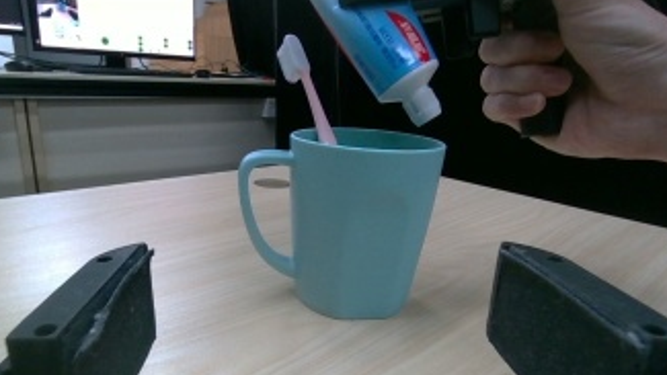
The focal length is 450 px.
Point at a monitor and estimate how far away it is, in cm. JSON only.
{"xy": [109, 15], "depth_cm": 158.9}
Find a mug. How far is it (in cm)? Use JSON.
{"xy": [366, 230], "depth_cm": 23.5}
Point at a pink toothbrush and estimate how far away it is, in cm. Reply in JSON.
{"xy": [304, 80], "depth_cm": 28.7}
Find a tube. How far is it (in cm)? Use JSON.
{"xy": [380, 42], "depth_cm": 23.8}
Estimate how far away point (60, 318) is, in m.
0.07
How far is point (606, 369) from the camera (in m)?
0.07
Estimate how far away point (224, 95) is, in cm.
131.6
